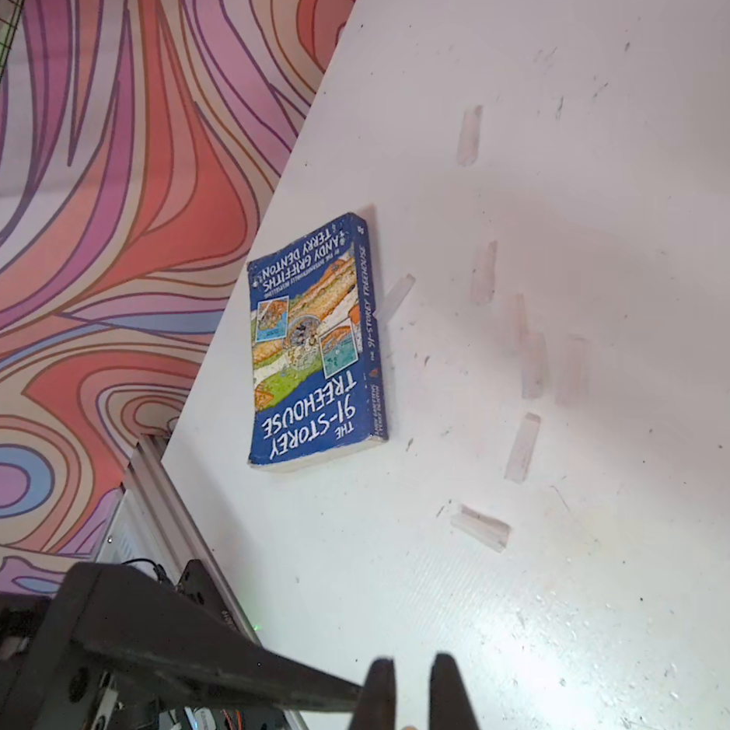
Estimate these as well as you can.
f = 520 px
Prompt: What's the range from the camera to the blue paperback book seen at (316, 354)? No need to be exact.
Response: 0.47m

